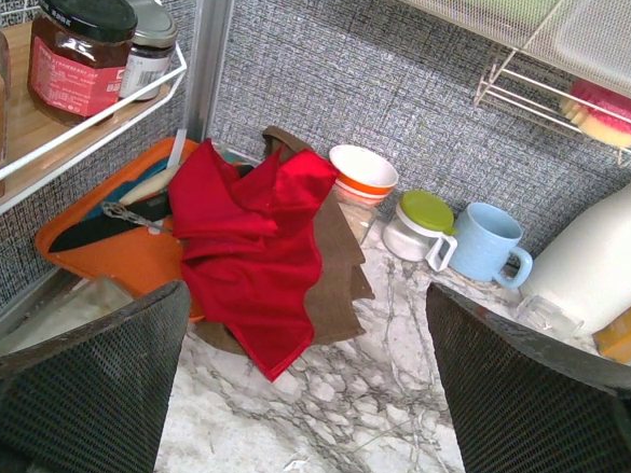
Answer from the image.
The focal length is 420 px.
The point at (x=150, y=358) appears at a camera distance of 11.5 cm.
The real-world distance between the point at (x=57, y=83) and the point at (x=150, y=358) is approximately 23.8 cm.
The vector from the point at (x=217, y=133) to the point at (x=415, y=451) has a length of 59.2 cm.
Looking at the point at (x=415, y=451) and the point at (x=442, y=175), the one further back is the point at (x=442, y=175).
